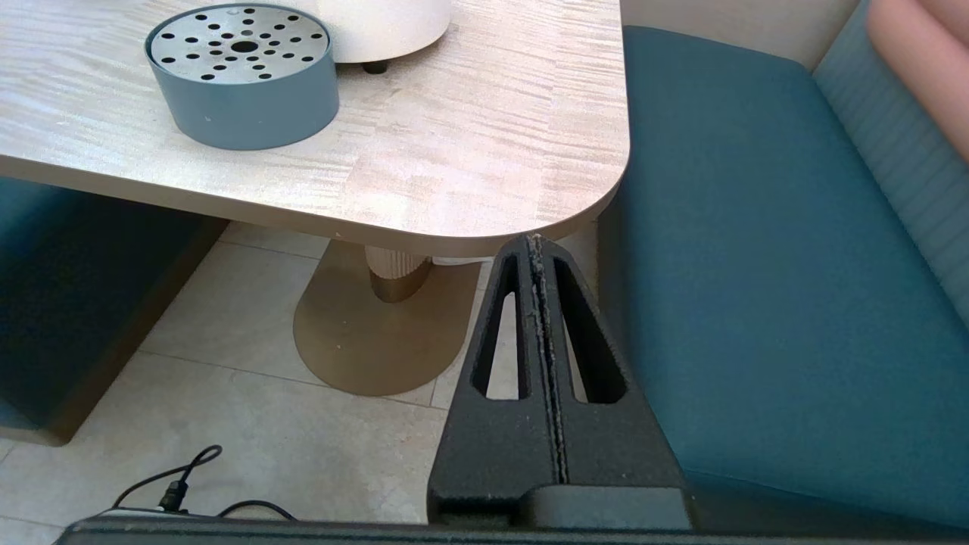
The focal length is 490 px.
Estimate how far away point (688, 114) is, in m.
1.032
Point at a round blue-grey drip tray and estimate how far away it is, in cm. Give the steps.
Position in the image: (244, 76)
Edges: (160, 88), (334, 63)
Size in the image = √((334 - 160)² + (88 - 63)²) = 176 px
Actual size ≈ 11.3 cm
Distance from the camera = focal length · actual size / size in the image = 490 · 11.3 / 176 = 31.5 cm
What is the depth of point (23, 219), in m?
0.688
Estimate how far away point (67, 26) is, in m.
0.435
